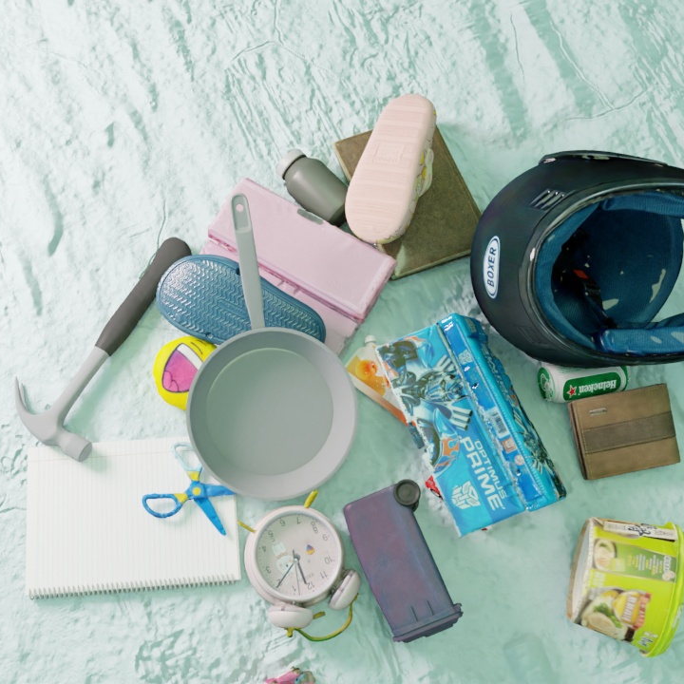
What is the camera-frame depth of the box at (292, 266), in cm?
109.5
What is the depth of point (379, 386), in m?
1.053
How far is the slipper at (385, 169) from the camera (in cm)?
109.6
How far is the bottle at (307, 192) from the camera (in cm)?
113.7
